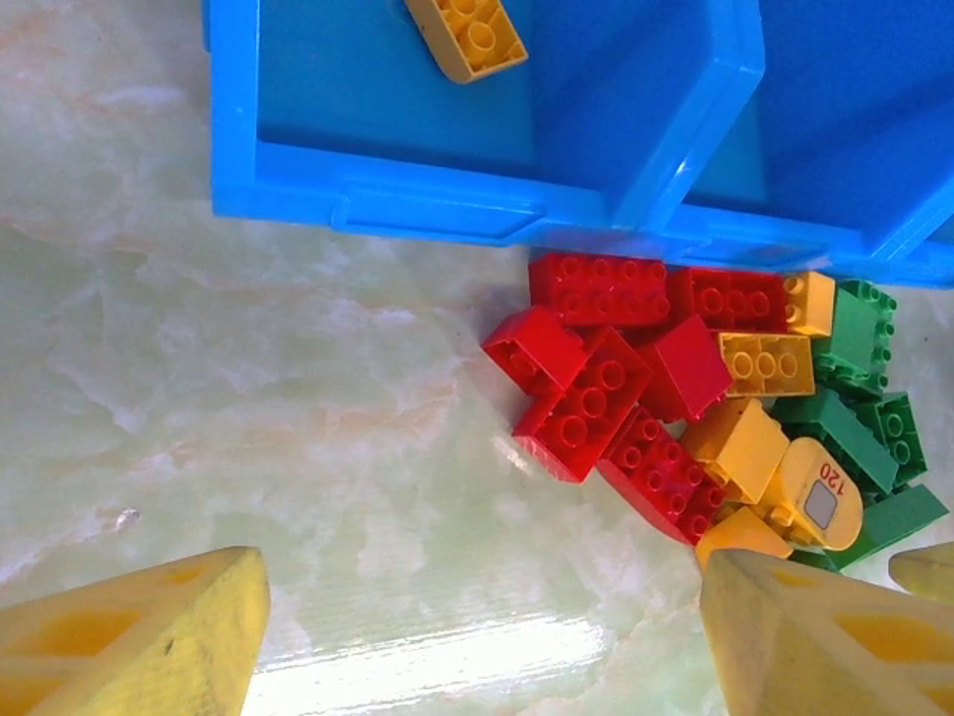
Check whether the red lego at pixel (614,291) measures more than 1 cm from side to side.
Yes.

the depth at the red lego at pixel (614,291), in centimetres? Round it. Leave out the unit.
27

